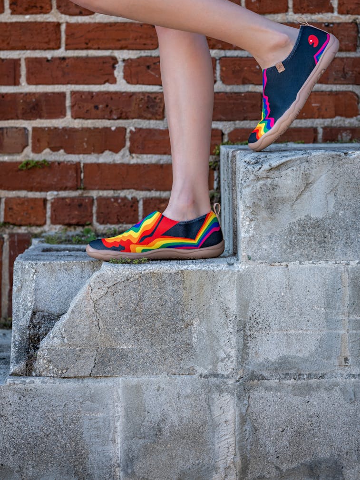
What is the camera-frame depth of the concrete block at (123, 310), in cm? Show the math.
Edges: (40, 343), (237, 340)
True size across the view ≈ 37.6 cm
Size in the image = √((237 - 40)² + (343 - 340)²) = 197 px
Focal length ≈ 1460 px
Depth = focal length · true size / size in the image = 1460 · 37.6 / 197 = 278.7 cm
